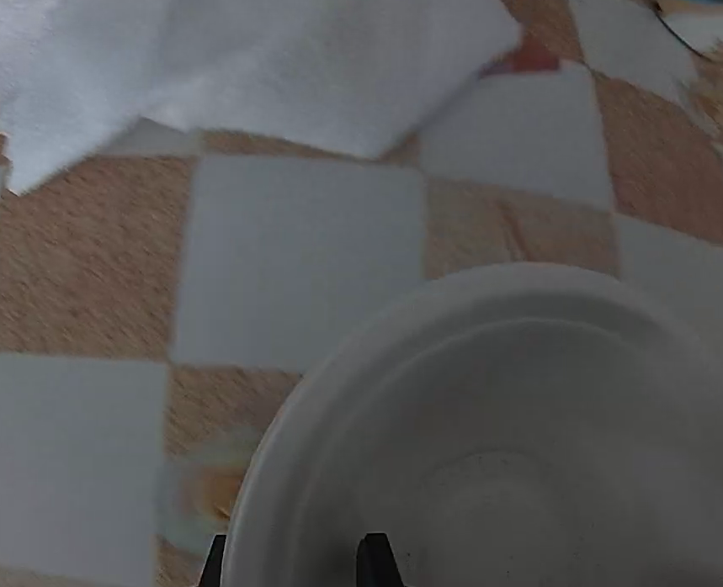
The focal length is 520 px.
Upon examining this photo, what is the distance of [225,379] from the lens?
0.495ft

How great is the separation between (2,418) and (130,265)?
67 millimetres

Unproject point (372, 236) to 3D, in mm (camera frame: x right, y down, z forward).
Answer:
(4, -19, 172)

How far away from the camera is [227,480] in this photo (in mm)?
142

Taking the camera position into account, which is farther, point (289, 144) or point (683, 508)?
point (289, 144)

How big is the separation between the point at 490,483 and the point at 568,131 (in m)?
0.145

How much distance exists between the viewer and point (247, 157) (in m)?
0.175

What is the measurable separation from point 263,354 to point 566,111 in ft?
0.520

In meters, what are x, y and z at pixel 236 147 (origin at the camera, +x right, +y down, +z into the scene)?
(-0.042, -0.053, 0.176)

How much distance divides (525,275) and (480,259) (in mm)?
70

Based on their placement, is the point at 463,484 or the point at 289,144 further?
the point at 289,144

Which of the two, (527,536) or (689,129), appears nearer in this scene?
(527,536)

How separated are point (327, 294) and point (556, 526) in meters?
0.097

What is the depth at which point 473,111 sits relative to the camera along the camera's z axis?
0.191 meters

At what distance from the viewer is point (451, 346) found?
108 mm

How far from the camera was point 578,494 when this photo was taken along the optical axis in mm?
128

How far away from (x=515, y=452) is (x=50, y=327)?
0.147 meters

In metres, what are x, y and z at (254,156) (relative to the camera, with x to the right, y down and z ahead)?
(-0.036, -0.049, 0.176)

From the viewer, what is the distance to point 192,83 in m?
0.179

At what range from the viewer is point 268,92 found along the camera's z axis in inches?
7.15

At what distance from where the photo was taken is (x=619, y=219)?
0.186 meters
